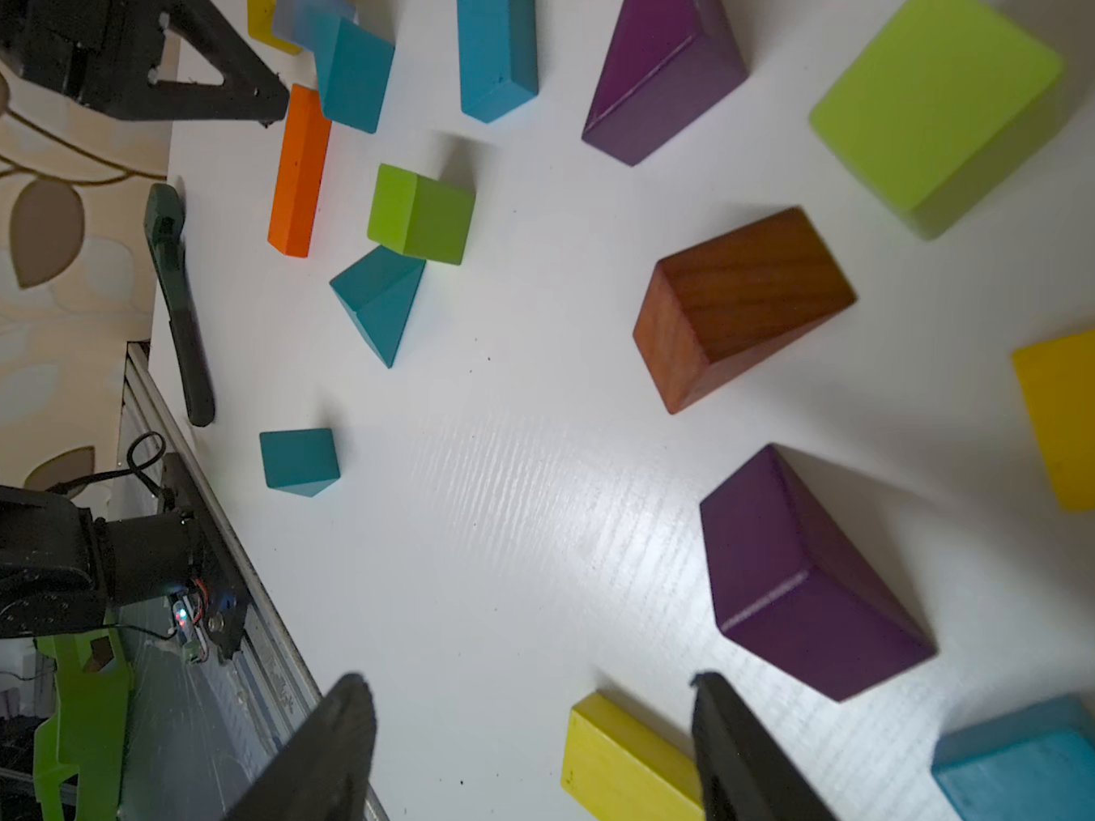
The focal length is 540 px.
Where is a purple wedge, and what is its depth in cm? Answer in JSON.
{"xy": [812, 580], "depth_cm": 11.6}
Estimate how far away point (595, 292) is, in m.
0.186
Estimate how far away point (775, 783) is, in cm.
7.1
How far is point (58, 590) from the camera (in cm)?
38.6
